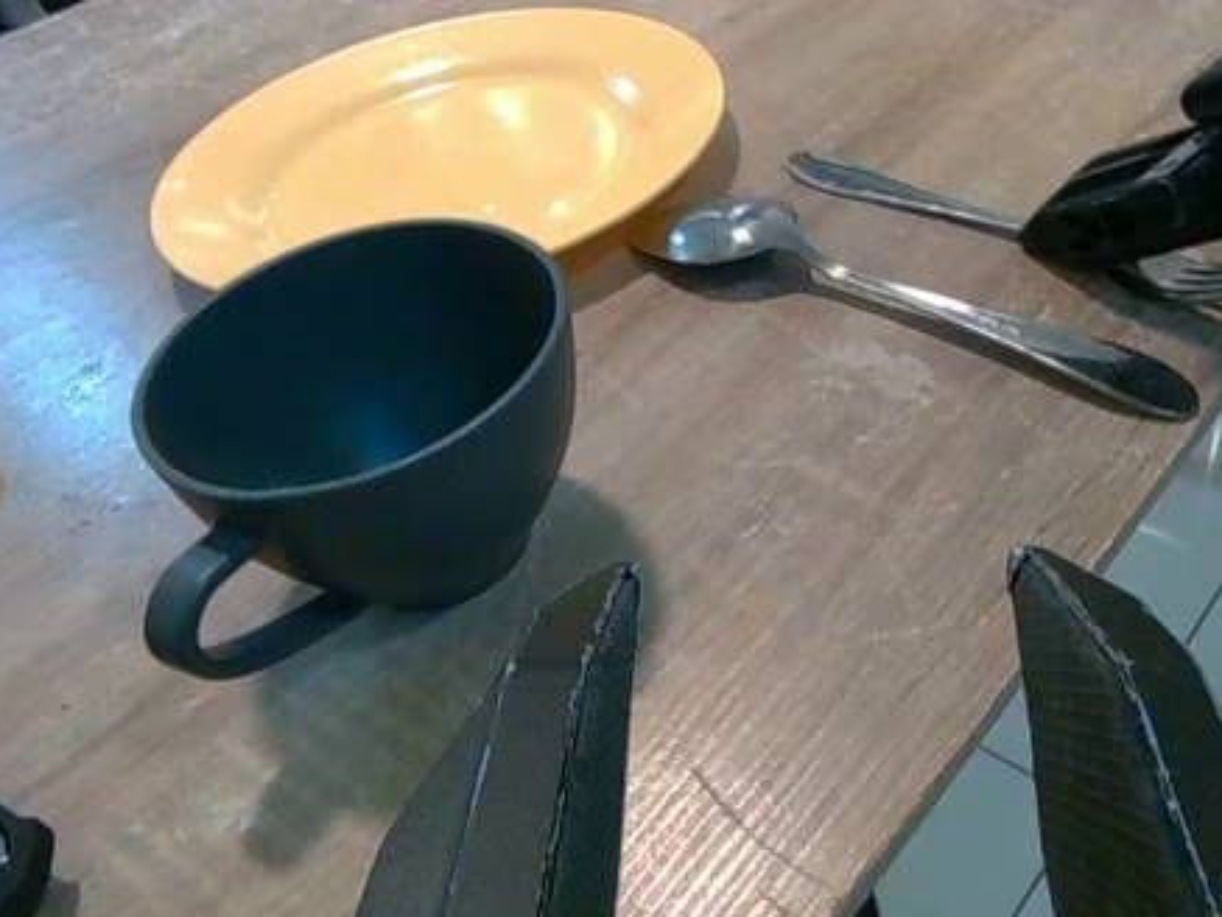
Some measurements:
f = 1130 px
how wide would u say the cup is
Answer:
Something like 82 mm.
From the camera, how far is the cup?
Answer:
Roughly 284 mm from the viewpoint.
